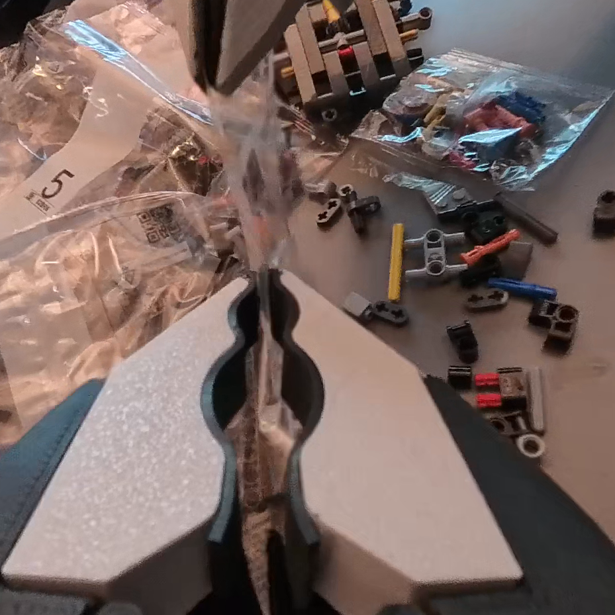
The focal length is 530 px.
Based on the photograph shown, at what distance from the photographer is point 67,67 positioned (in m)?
0.347

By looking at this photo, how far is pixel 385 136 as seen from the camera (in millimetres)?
268

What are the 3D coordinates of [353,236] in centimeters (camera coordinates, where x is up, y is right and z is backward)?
(3.1, 2.0, -25.2)

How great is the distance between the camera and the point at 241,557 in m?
0.180

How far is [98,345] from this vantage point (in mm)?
231

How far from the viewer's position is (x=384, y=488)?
0.245 feet

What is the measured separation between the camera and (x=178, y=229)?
0.254 metres

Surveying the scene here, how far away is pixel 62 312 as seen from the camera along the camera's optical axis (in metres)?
0.232

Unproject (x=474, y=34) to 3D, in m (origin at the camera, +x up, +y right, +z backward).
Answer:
(0.143, 0.087, -0.298)

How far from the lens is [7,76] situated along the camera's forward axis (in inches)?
14.48

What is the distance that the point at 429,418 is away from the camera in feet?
0.288
